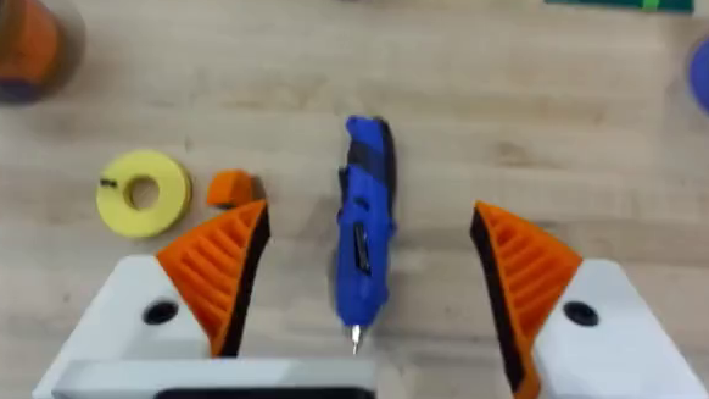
(1) Can you tell how far the spot at (378,133) is from the camera (inches)?
Solution: 17.1
(2) Camera-to-spot at (535,23) range (inches)?
Solution: 19.4
(3) Determine whether the spot at (506,112) is located at a distance greater than 8 in from the camera. True or false?
Solution: True.
(4) Work out how far the screwdriver at (363,228) is from the camera's viewpoint. I need it in inches.
Solution: 16.3
(5) I'm wondering how far the spot at (506,112) is from the screwdriver at (363,228). I need it in inches.
Solution: 8.1
(6) What's the depth of the spot at (696,216) in this frame (inches)?
Solution: 17.9
